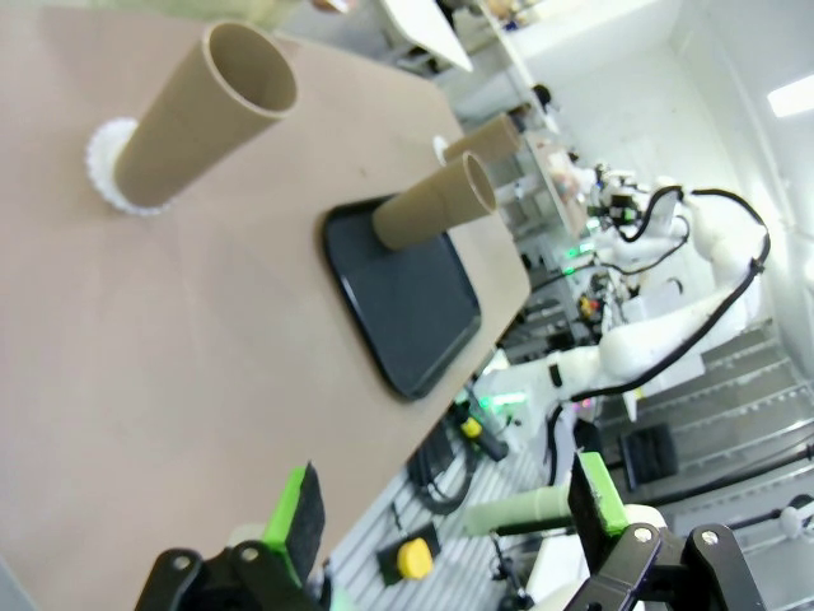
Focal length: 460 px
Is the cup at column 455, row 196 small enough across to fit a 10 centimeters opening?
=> yes
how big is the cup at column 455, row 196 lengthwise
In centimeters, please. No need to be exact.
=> 17 centimeters
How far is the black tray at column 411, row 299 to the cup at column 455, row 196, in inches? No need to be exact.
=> 7 inches
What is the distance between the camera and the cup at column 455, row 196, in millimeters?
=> 553 millimeters
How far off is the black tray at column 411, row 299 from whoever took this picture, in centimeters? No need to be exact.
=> 66 centimeters
